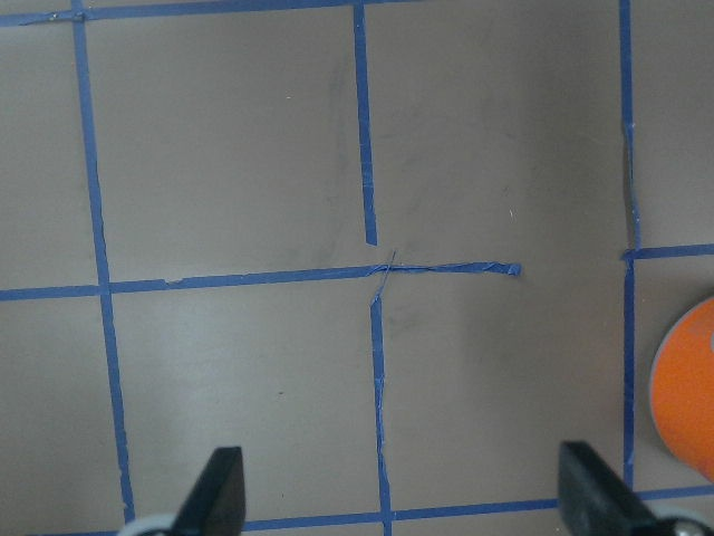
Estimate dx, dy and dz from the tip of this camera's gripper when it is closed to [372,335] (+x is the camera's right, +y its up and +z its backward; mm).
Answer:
(0, -6, -327)

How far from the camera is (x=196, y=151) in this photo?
0.464m

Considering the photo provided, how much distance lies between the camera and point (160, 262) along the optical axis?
47.4 centimetres

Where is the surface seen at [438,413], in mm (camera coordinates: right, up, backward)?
(76, -139, -497)

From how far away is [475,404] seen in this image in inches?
19.56

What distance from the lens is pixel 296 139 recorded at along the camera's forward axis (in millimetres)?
465

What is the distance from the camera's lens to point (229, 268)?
47.6 cm

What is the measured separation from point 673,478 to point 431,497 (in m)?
0.241

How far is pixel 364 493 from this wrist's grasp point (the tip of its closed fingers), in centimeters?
38.0

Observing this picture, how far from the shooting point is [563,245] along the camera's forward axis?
0.481m

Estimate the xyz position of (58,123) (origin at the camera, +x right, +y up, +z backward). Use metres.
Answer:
(-0.266, 0.128, -0.457)

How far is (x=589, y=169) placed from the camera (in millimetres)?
474

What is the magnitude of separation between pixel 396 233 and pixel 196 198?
18.4 cm

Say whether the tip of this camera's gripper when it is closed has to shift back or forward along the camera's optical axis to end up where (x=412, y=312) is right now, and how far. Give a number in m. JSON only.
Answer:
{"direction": "forward", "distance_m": 0.325}

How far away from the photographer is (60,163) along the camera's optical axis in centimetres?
46.1

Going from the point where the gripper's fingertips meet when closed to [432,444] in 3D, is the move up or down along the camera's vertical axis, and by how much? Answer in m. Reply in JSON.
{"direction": "down", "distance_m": 0.113}

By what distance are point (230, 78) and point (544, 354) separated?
384 millimetres

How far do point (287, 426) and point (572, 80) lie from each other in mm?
412

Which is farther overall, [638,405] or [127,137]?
[638,405]

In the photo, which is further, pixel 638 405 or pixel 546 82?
pixel 638 405

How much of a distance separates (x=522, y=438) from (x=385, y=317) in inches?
7.05

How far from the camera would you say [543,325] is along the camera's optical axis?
0.490 metres

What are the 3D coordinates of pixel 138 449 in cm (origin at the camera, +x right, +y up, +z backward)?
(-21.1, -17.3, -49.5)

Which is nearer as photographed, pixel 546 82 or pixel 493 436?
pixel 546 82

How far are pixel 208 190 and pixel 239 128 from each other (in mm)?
62
